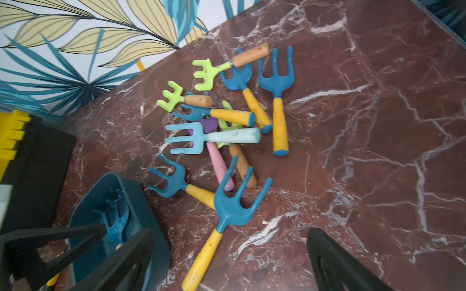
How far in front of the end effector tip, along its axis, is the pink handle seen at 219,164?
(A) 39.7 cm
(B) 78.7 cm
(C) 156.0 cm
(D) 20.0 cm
(D) 20.0 cm
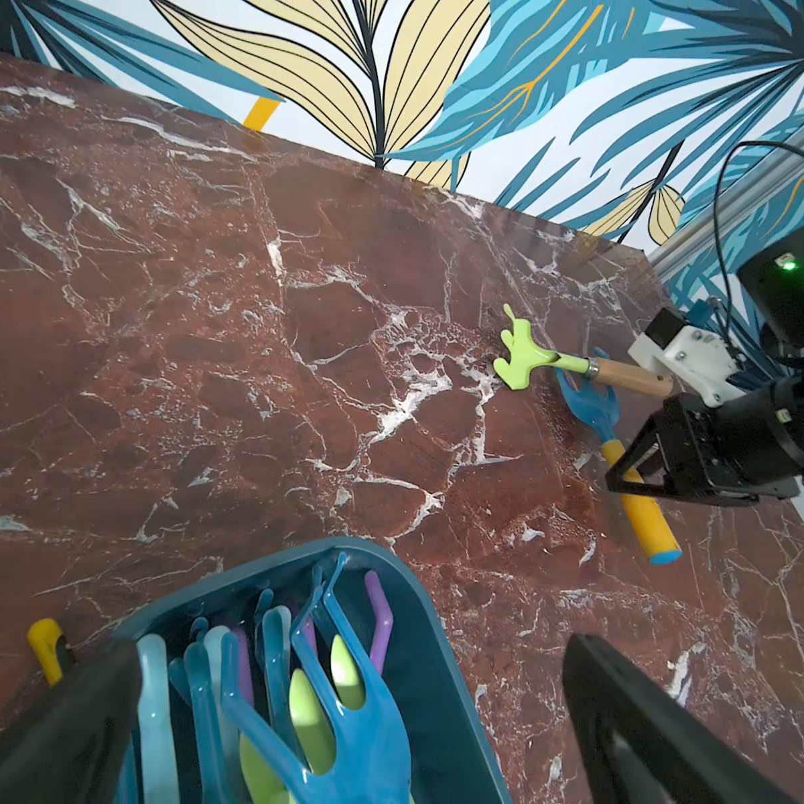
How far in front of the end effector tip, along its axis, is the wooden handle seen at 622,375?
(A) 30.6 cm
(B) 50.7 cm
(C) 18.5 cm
(A) 30.6 cm
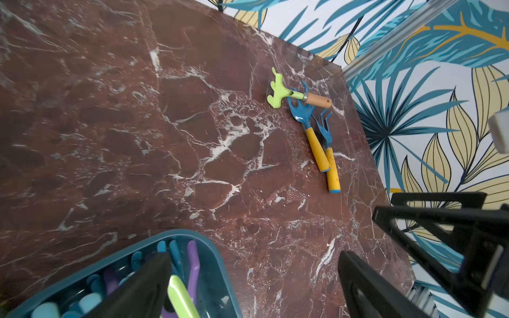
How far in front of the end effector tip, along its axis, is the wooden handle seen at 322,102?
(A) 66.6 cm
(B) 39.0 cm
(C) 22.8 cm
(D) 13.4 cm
(B) 39.0 cm
